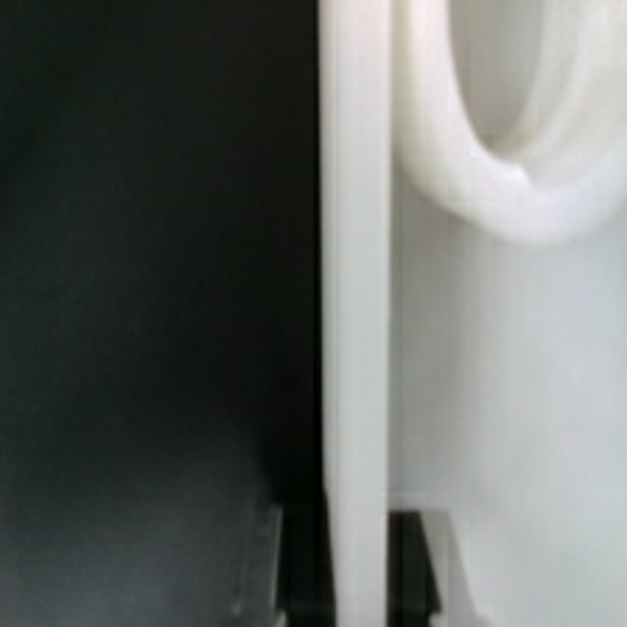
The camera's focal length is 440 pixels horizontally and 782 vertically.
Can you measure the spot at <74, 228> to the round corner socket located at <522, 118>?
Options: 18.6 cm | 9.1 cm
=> 9.1 cm
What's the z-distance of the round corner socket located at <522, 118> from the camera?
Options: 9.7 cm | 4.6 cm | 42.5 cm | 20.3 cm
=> 9.7 cm
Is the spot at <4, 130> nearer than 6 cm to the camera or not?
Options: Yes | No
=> No
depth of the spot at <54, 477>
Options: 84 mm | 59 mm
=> 84 mm
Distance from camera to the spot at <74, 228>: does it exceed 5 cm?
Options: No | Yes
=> Yes
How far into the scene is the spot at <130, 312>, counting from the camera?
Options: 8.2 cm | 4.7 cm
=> 8.2 cm
